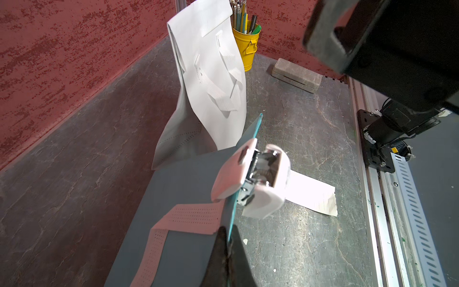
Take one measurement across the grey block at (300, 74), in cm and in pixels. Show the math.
Real span ≈ 16.0 cm
Endpoints: (275, 64), (320, 83)
Apparent span = √((320 - 275)² + (83 - 64)²) = 49 px
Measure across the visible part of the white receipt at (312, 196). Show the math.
Real span ≈ 7.0 cm
Endpoints: (308, 208), (318, 180)
Apparent span = √((318 - 308)² + (208 - 180)²) = 30 px
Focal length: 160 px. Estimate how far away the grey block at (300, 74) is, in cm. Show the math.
Depth = focal length · real span / apparent span = 160 · 16.0 / 49 = 52.2 cm
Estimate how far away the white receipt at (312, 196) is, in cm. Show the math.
Depth = focal length · real span / apparent span = 160 · 7.0 / 30 = 37.3 cm
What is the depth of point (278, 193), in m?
0.069
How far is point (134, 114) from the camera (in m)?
0.414
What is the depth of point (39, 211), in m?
0.282
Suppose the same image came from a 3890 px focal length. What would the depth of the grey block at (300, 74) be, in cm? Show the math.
Depth = focal length · real span / apparent span = 3890 · 16.0 / 49 = 1270.2 cm
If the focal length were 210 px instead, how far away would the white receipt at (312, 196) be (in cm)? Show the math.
Depth = focal length · real span / apparent span = 210 · 7.0 / 30 = 49.0 cm
